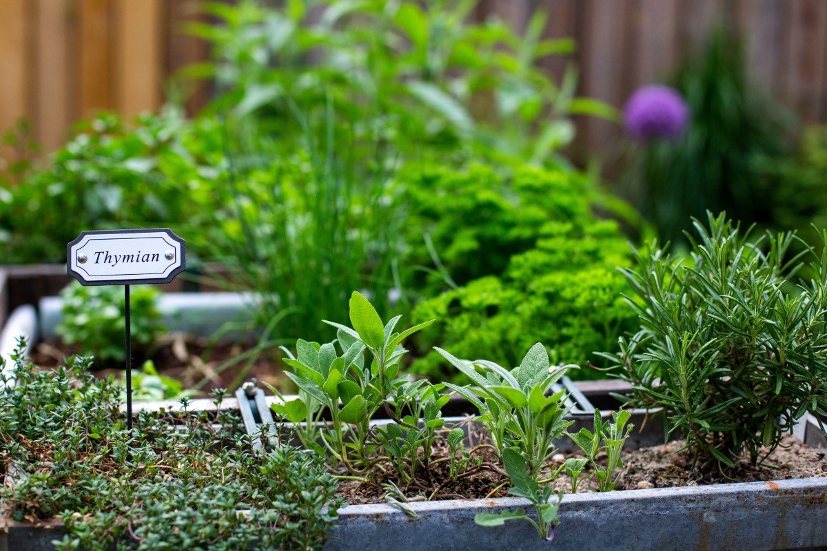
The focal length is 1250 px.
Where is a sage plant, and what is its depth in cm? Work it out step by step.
Pixel: (351, 382)
Opposite edges: (335, 462), (367, 299)
Size in the image = sqrt((367 - 335)^2 + (462 - 299)^2) = 166 px
Actual size: about 11.6 cm
Distance from the camera = focal length * actual size / size in the image = 1250 * 11.6 / 166 = 87.3 cm
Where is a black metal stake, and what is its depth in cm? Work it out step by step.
Pixel: (128, 361)
Opposite edges: (127, 285), (129, 432)
Size in the image = sqrt((129 - 127)^2 + (432 - 285)^2) = 147 px
Actual size: about 10.4 cm
Distance from the camera = focal length * actual size / size in the image = 1250 * 10.4 / 147 = 88.4 cm
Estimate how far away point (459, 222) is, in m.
1.298
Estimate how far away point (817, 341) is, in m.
0.862
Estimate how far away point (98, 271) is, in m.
0.887
